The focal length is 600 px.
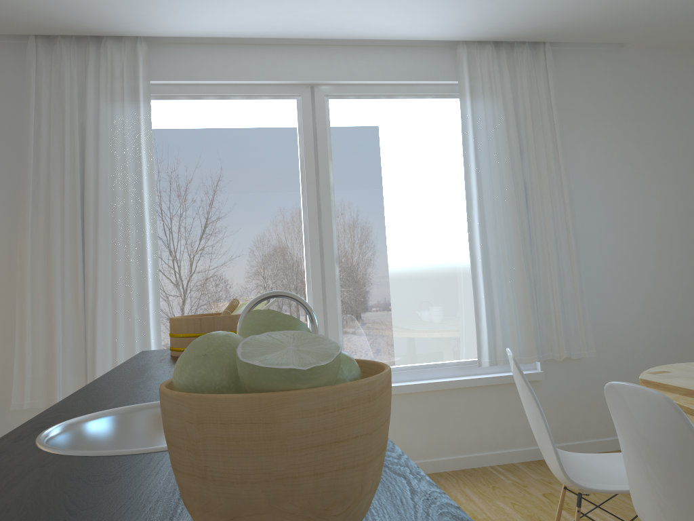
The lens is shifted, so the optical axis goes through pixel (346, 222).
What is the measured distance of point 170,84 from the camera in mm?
3701

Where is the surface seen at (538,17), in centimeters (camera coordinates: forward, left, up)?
(363, -116, 124)

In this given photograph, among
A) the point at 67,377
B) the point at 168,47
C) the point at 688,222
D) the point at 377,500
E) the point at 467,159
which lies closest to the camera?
the point at 377,500

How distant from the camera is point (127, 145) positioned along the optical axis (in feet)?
11.4

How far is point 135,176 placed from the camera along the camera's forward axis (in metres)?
3.53

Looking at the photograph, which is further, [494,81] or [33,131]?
[494,81]

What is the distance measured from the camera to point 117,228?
3402 millimetres

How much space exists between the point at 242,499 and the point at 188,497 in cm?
6

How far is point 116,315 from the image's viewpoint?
3.34 meters

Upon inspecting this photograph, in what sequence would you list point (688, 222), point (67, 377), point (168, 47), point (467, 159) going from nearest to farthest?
point (67, 377) → point (168, 47) → point (467, 159) → point (688, 222)

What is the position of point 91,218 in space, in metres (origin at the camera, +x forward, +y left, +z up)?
(3.38, 1.44, 0.03)

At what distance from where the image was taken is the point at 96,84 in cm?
352

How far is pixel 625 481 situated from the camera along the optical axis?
2.03 m

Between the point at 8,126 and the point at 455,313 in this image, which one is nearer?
the point at 8,126

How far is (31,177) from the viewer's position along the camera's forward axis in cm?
337

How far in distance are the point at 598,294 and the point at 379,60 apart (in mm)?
2121

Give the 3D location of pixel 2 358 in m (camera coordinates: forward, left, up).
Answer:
(3.31, 1.90, -0.75)

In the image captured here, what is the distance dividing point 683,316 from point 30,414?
13.6ft

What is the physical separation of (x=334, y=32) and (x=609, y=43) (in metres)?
2.00

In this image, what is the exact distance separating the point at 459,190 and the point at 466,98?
1.99ft

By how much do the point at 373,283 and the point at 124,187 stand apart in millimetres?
1605

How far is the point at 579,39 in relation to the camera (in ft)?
13.2
